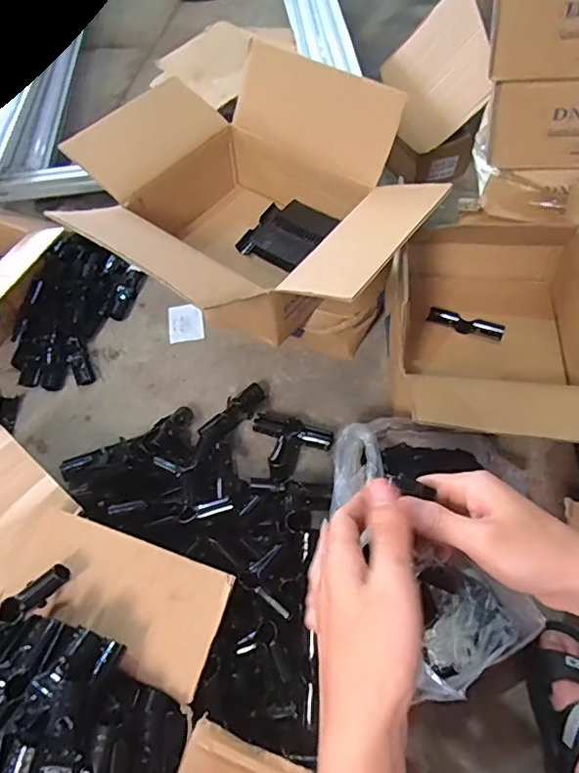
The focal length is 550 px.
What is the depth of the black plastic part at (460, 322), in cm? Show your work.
Edge pixels: (427, 315), (503, 335)
Real span ~ 13.8 cm
Apparent span = sqrt((503 - 427)**2 + (335 - 315)**2) = 79 px
Distance from the camera = focal length * real span / apparent span = 550 * 13.8 / 79 = 96.1 cm
